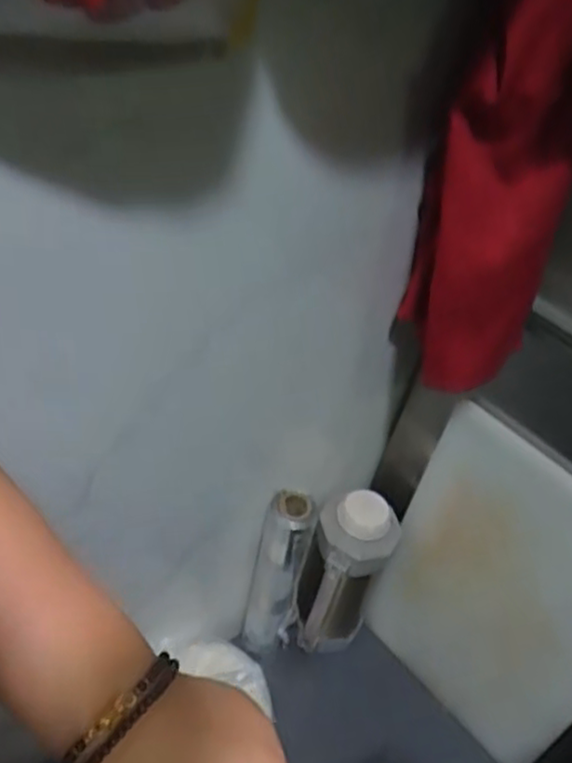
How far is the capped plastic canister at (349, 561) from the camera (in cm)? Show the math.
Endpoints: (375, 491), (304, 650)
Real span ≈ 32.0 cm
Apparent span = √((375 − 304)² + (650 − 491)²) = 174 px
Focal length ≈ 700 px
Depth = focal length × real span / apparent span = 700 × 32.0 / 174 = 128.7 cm
